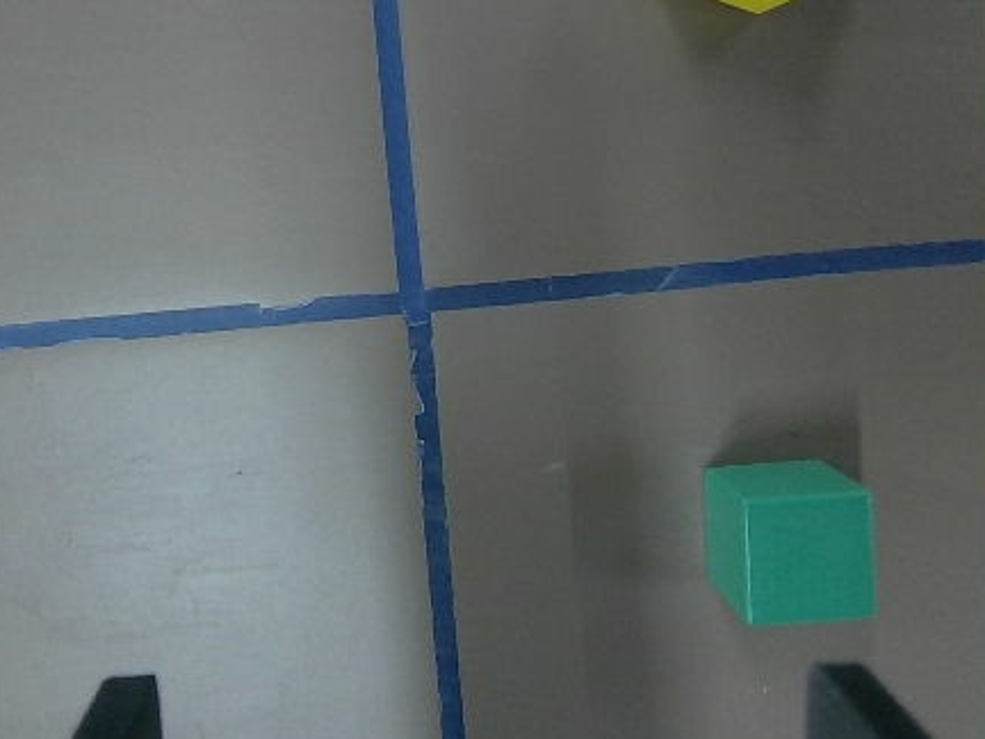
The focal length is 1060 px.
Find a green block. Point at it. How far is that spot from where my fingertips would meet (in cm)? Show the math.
Where the fingertips would meet: at (475, 693), depth ≈ 16.0 cm
Green block: at (790, 525), depth ≈ 39.0 cm
Forward = object depth − fingertip depth = 39.0 − 16.0 = 23.0 cm
Right of the fingertips ≈ 13.4 cm
Down from the fingertips ≈ 2.0 cm
Straight-line distance = √(forward² + right² + down²) = √(23.0² + 13.4² + 2.0²) = 26.7 cm
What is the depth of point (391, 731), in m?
0.45
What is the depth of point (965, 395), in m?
0.44
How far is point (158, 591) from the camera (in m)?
0.44
